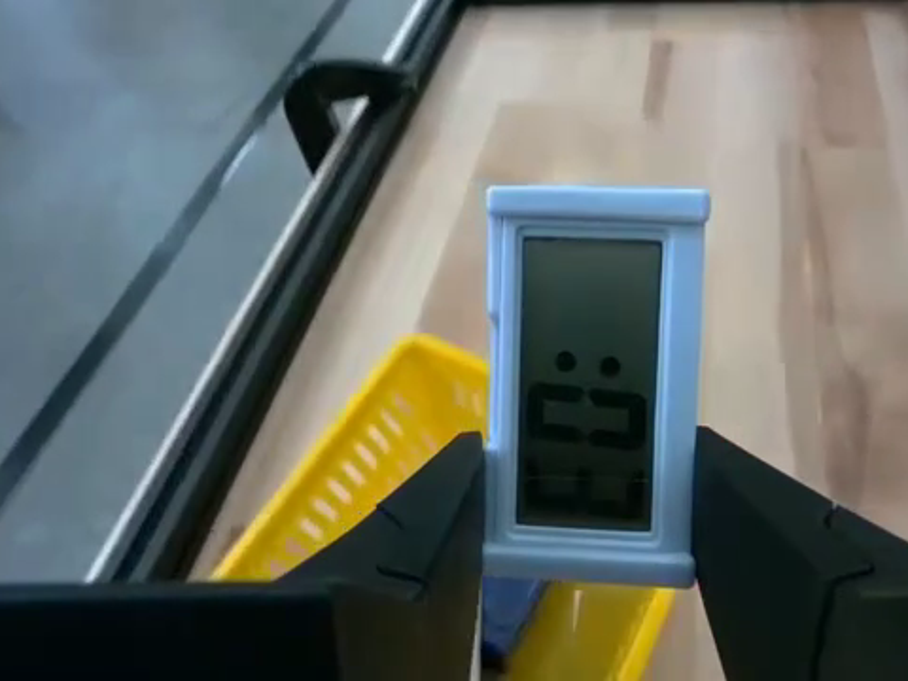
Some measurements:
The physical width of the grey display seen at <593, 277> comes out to 2.0 centimetres.
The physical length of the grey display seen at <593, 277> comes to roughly 4.2 centimetres.
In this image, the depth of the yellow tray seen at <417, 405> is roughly 21.5 centimetres.
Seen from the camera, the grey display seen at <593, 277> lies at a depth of 9.0 centimetres.
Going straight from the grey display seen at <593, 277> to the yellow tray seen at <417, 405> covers 13.8 centimetres.
